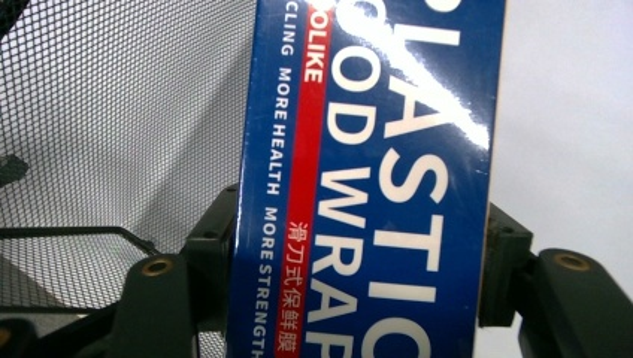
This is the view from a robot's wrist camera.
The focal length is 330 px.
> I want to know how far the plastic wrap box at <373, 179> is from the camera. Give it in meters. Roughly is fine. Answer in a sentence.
From where the picture was taken, the plastic wrap box at <373, 179> is about 0.06 m away.
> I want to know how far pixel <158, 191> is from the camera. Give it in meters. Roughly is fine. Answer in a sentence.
From where the picture was taken, pixel <158, 191> is about 0.29 m away.
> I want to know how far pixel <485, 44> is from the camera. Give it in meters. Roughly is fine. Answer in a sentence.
From where the picture was taken, pixel <485, 44> is about 0.06 m away.
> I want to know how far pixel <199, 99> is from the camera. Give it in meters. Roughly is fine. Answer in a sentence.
From where the picture was taken, pixel <199, 99> is about 0.30 m away.
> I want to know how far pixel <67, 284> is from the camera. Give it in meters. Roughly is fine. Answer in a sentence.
From where the picture was taken, pixel <67, 284> is about 0.29 m away.
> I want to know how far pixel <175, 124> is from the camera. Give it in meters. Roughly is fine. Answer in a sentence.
From where the picture was taken, pixel <175, 124> is about 0.30 m away.
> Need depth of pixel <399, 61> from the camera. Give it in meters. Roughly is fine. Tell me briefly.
The z-distance from the camera to pixel <399, 61> is 0.06 m.
